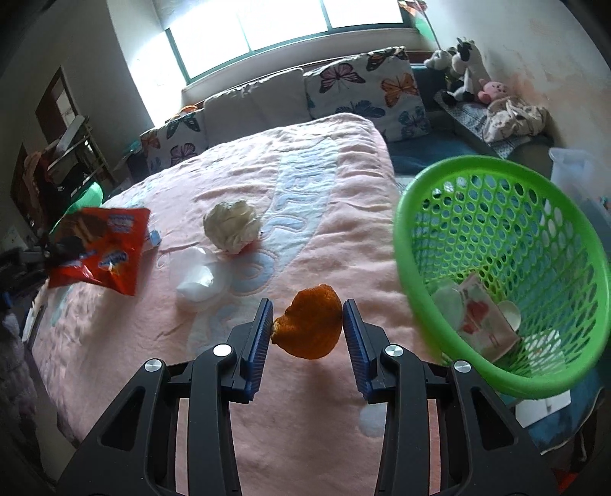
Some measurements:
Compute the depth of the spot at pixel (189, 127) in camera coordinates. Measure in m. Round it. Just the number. 1.08
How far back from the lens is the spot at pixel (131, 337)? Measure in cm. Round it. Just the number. 19
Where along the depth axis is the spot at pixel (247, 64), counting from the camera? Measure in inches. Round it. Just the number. 57
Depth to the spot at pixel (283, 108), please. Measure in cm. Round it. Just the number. 99
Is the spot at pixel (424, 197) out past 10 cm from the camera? Yes.
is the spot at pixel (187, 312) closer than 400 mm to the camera Yes.
